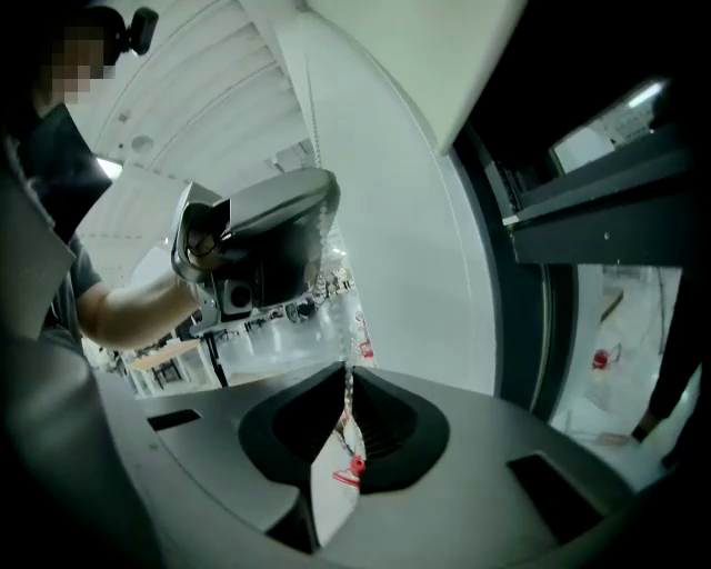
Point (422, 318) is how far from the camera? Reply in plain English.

Point (422, 318) has a depth from the camera of 11.3 inches.

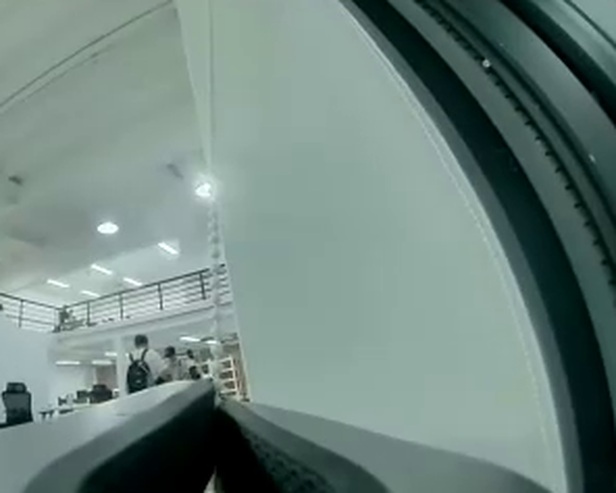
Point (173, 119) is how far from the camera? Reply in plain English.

Point (173, 119) has a depth from the camera of 65.8 inches.

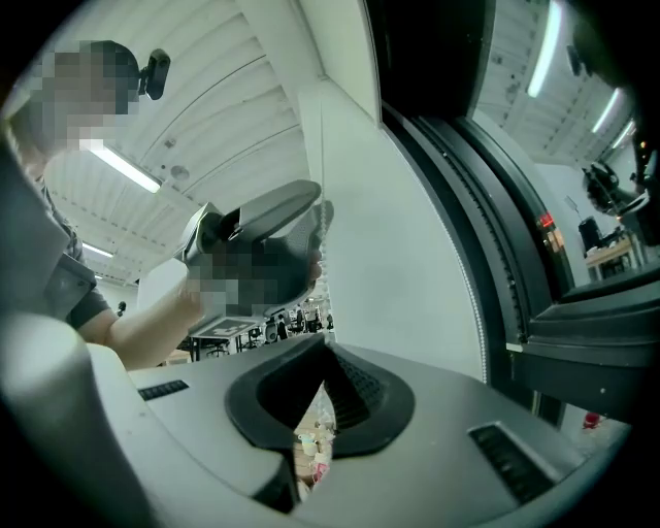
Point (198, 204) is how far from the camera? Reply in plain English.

Point (198, 204) has a depth from the camera of 67.5 inches.

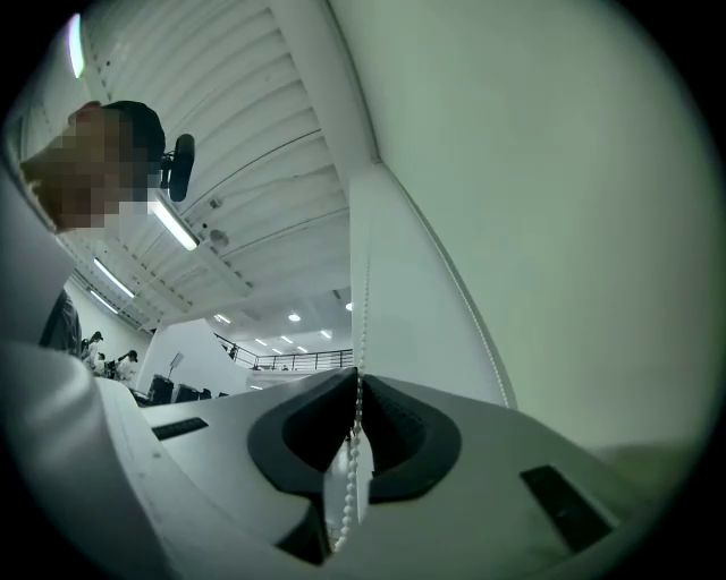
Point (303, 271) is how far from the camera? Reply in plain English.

Point (303, 271) has a depth from the camera of 78.6 inches.

